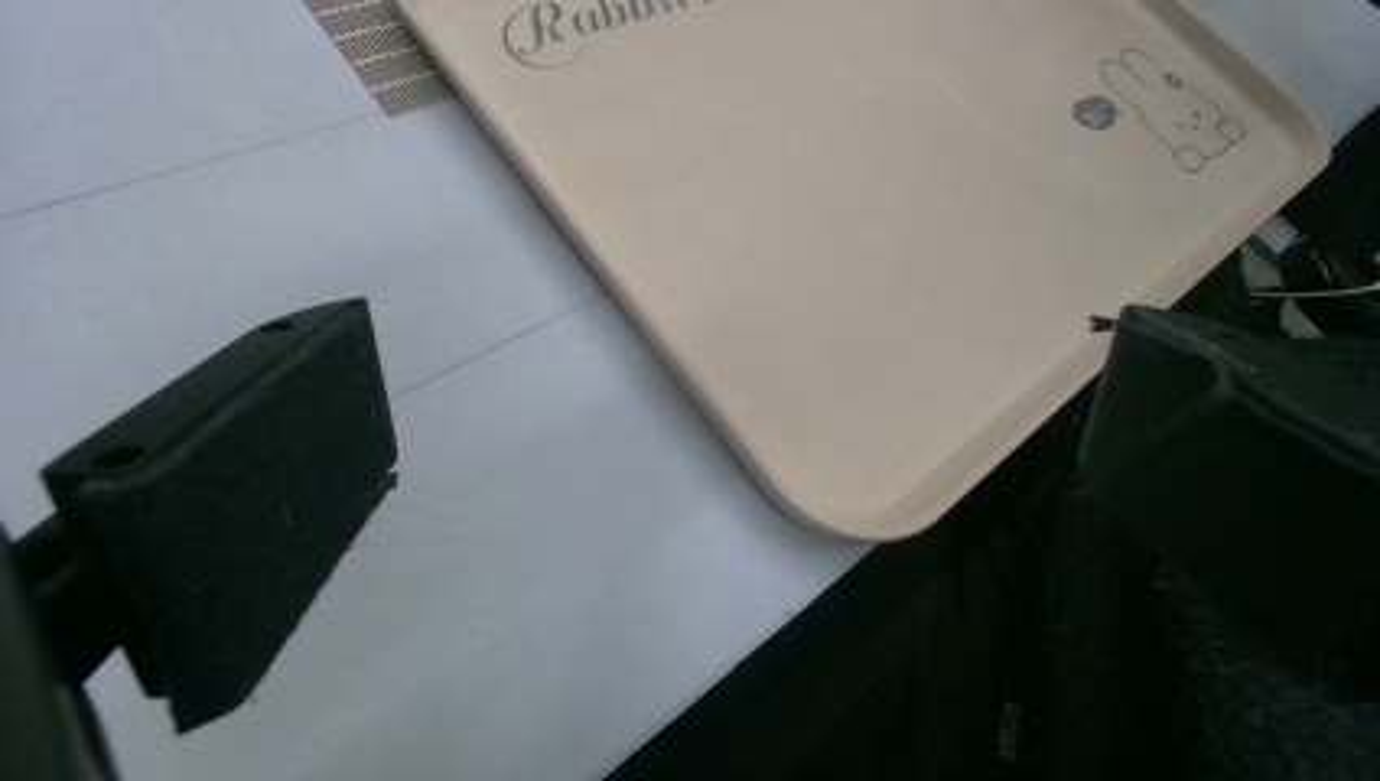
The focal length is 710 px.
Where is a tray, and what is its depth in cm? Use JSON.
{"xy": [860, 187], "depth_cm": 26.3}
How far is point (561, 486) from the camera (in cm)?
18.5
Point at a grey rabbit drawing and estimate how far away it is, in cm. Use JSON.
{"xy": [1186, 122], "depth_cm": 34.4}
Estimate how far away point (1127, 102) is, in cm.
33.8
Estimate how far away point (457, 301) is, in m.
0.203
